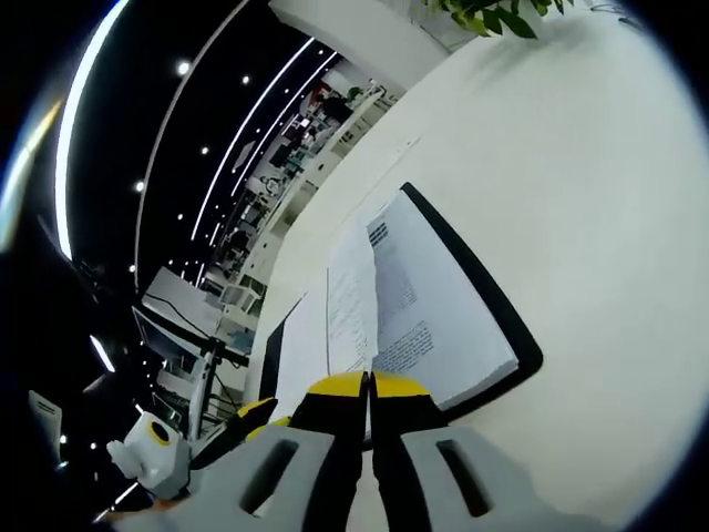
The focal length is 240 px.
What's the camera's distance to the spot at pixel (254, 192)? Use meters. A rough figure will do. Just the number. 5.33
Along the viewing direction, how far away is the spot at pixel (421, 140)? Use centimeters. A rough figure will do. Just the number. 39
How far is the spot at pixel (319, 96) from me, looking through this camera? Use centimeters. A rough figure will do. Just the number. 495
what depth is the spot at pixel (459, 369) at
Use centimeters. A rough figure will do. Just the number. 14
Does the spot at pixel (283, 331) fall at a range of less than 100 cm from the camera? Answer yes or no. yes
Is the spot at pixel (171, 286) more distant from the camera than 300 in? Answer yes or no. no
